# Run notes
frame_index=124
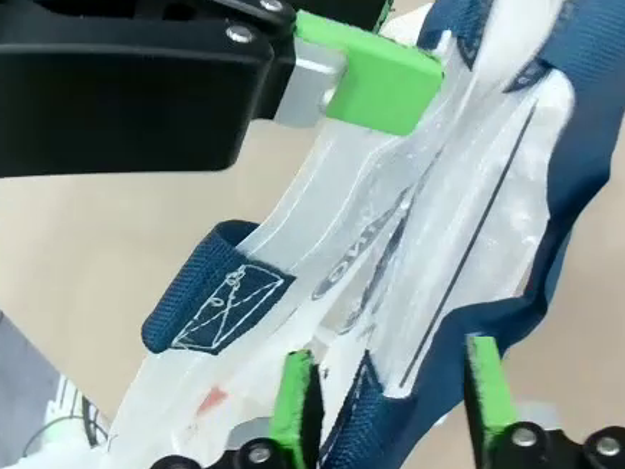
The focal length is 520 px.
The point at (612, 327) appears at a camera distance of 29 cm.
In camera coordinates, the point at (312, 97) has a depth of 11 cm.
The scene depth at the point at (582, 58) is 12 cm.
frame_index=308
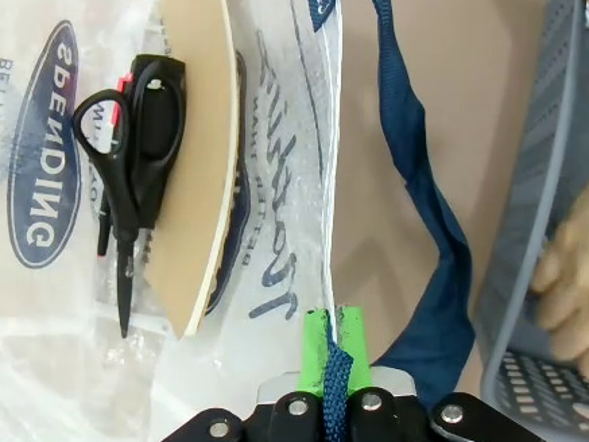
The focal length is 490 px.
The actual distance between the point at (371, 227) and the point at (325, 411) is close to 24 cm.
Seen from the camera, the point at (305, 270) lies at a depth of 15 cm.
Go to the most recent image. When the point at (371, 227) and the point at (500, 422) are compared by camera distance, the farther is the point at (371, 227).
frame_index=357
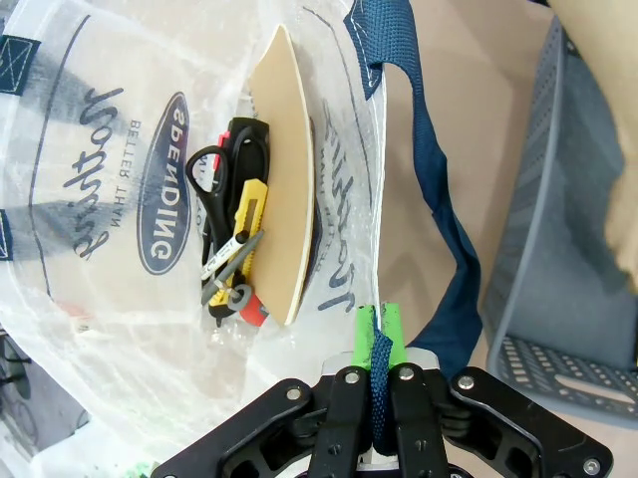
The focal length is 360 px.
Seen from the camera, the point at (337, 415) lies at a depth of 9 cm.
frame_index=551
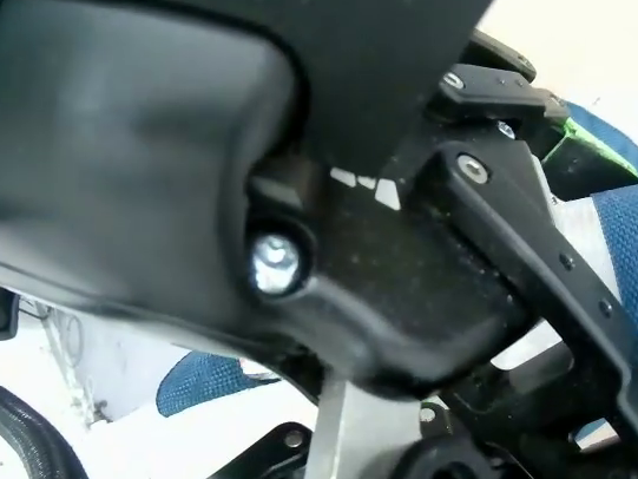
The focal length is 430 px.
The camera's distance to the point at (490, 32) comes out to 35 cm.
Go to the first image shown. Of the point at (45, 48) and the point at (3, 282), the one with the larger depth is the point at (3, 282).
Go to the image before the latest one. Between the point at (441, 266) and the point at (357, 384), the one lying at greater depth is the point at (441, 266).
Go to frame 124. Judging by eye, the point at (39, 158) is 9 cm from the camera.
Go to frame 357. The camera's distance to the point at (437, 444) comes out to 7 cm.
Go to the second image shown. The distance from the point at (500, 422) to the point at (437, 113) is 27 cm.
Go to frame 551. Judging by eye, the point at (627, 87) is 27 cm from the camera.
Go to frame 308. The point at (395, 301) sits 33 cm from the camera.
